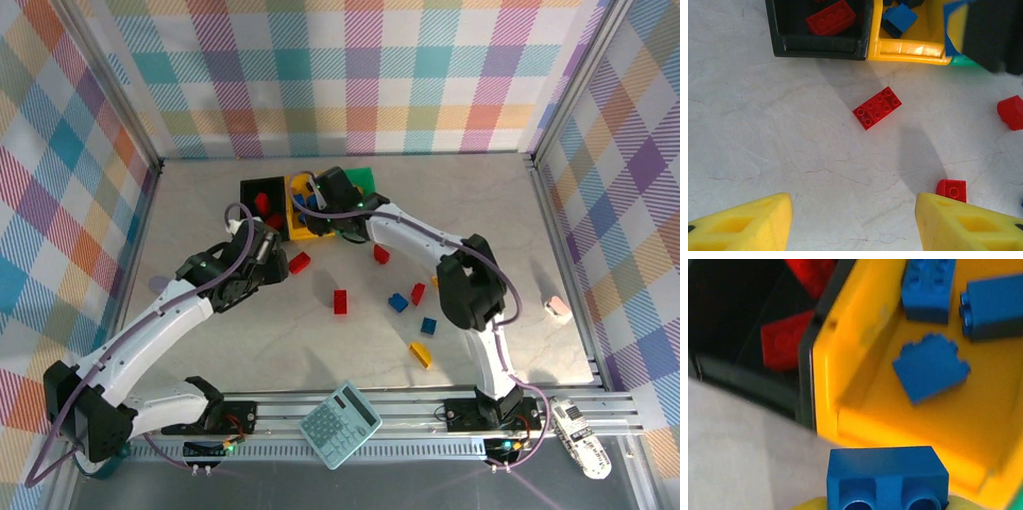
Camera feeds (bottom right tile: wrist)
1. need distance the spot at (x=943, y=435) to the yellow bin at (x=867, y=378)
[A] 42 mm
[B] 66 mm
[B] 66 mm
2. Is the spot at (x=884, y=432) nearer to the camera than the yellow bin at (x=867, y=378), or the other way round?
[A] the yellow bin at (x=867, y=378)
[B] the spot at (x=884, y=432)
[B] the spot at (x=884, y=432)
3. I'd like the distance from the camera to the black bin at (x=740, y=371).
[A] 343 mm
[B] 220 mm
[B] 220 mm
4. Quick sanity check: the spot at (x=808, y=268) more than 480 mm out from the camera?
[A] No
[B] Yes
[A] No
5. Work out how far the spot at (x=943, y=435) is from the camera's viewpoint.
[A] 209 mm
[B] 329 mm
[A] 209 mm
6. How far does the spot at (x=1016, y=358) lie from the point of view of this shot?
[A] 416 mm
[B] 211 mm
[B] 211 mm
